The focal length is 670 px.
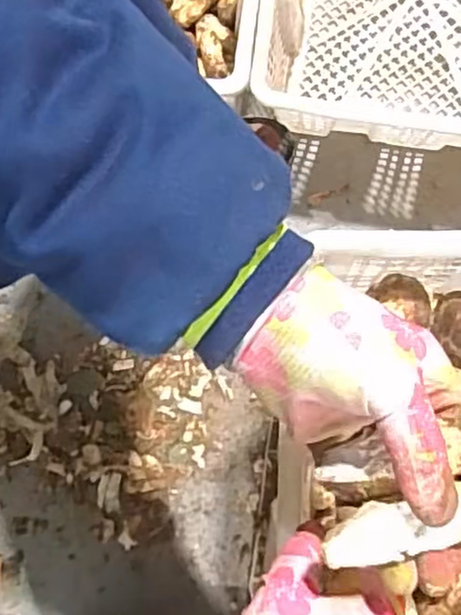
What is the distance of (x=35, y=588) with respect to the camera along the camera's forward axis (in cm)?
76.3

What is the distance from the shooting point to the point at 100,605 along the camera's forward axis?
75.4 centimetres

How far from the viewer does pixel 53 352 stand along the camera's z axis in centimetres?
77.3

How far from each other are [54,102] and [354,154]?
21.98 inches

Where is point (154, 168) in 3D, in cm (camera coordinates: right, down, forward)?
(-2.9, -5.4, 25.2)

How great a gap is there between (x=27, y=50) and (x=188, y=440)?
0.56 meters

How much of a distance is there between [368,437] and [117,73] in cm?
18.8

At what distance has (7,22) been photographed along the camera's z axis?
0.23 m

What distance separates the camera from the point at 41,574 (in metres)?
0.76

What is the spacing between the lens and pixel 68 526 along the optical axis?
30.03 inches

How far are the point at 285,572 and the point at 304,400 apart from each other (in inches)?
3.56

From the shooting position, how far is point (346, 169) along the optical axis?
2.470 ft

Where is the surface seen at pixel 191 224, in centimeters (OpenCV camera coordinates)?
(-1.4, -3.3, 25.5)

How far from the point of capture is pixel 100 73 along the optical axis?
0.25 meters

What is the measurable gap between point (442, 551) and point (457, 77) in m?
0.62

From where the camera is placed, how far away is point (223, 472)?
0.75 metres

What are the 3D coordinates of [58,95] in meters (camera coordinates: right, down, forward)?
(-0.065, -0.081, 0.248)

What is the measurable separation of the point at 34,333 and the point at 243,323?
0.54 m
